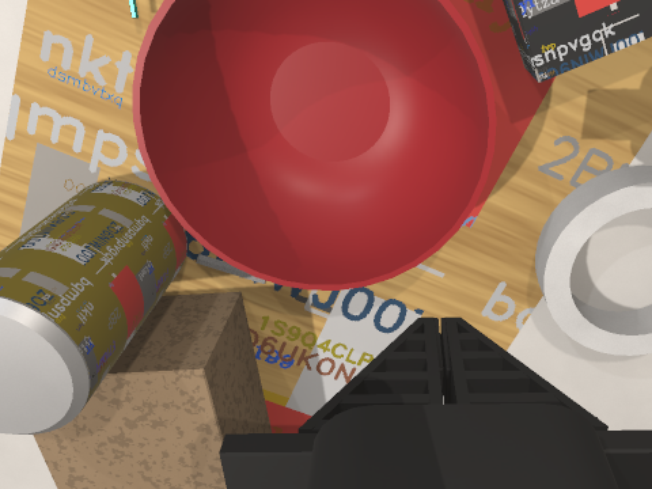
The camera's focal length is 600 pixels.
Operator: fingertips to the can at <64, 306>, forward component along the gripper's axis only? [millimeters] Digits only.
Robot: 52
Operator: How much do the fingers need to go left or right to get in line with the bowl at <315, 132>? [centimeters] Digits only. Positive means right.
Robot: -5.3
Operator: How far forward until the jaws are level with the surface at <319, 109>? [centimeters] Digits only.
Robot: 15.6
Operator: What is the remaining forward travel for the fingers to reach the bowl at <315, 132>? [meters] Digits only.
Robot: 0.155
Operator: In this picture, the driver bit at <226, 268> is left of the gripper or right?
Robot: left
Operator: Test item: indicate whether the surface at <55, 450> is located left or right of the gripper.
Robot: left
